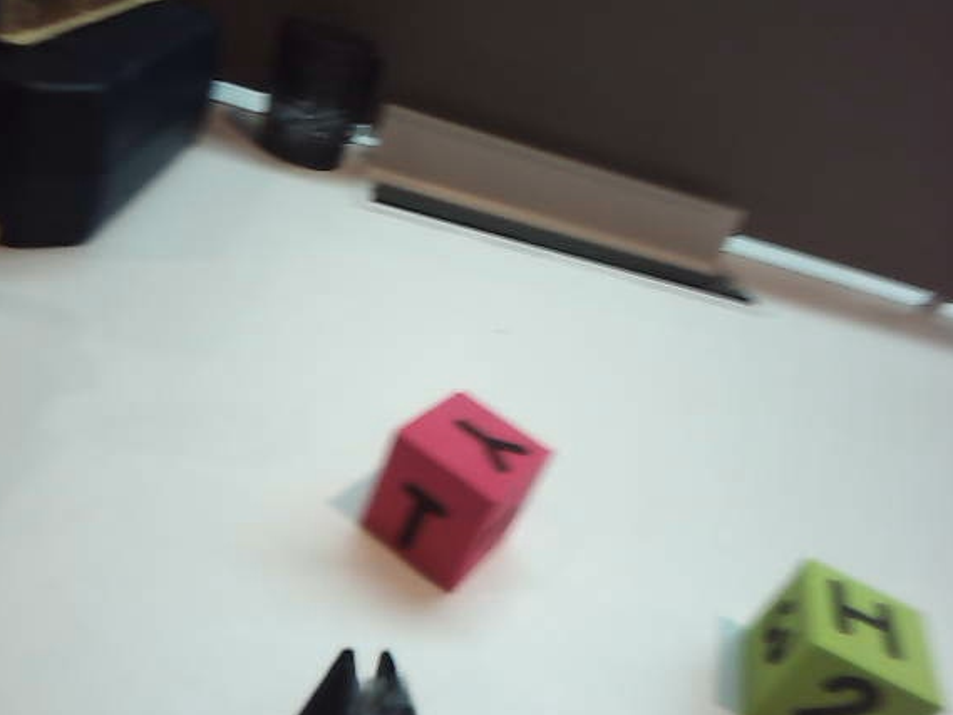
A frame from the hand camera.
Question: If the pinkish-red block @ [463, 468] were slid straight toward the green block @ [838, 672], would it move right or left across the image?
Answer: right

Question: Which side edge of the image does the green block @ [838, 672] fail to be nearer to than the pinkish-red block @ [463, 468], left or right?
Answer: left

